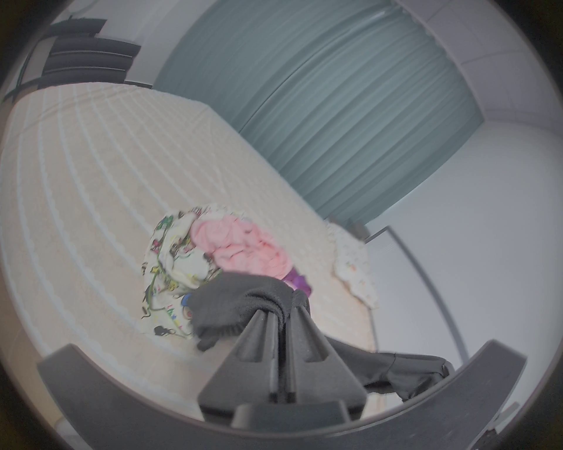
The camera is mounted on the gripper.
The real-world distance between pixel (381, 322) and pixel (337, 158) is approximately 1.41 metres.
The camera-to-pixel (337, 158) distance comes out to 1.38 metres.
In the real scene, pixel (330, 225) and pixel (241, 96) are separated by 1.56 metres, point to point.
